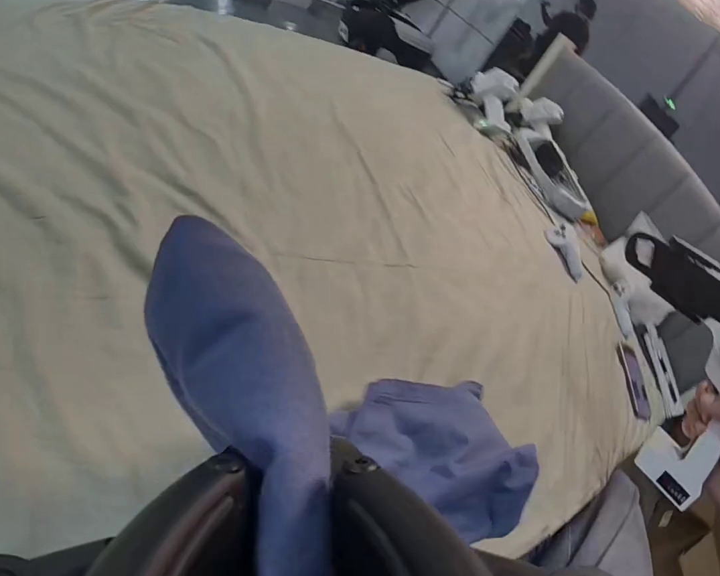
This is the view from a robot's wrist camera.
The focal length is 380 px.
the point at column 390, row 46 distance from lens:
2323mm.
distance from camera to the point at column 496, row 54:
2473mm.
the point at column 585, row 406 depth:
517mm.
3D dist the point at column 496, row 54 to the point at column 332, row 17:
1520mm.
